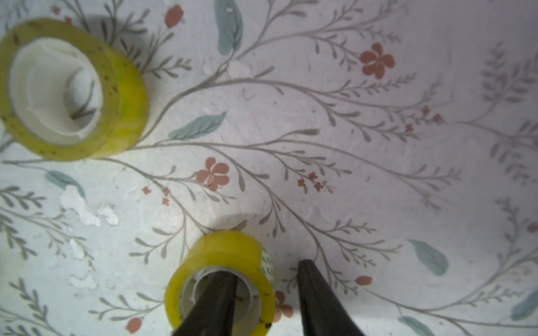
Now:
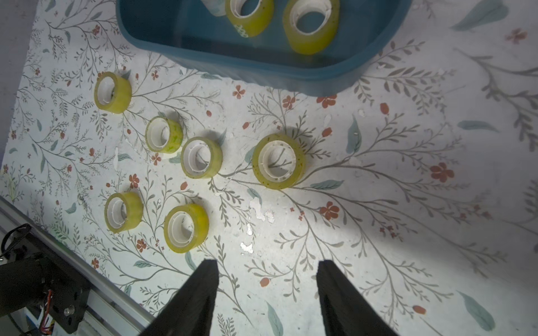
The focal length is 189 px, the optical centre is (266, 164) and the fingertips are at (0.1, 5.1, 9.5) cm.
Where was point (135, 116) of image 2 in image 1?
out of view
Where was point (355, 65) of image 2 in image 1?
out of view
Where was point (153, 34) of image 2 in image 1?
out of view
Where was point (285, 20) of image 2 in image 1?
out of view
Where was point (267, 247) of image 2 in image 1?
[120, 269]
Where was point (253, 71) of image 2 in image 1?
out of view
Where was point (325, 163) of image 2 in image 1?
[185, 84]
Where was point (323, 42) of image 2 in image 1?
out of view
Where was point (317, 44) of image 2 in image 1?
out of view
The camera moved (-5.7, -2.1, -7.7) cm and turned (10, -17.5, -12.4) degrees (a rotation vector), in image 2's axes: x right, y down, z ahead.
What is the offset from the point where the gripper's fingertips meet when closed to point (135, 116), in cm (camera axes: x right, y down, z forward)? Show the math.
Same point in image 1: out of view, so can't triangulate
Estimated depth ≈ 25.9 cm
Right of the camera ≈ -18.0 cm
Down from the camera ≈ -6.2 cm
Offset = (right, down, depth) - fingertips = (-18.0, -6.2, 25.9) - (0.1, 5.1, 9.5) = (-18.1, -11.3, 16.4) cm
Between the fingers? no
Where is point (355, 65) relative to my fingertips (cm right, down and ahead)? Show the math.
Same point in image 1: out of view, so can't triangulate
Estimated depth ≈ 10.7 cm
Right of the camera ≈ 5.1 cm
Down from the camera ≈ -5.3 cm
Offset = (right, down, depth) - fingertips = (5.1, -5.3, 10.7) - (0.1, 5.1, 9.5) = (5.0, -10.4, 1.2) cm
Between the fingers? no
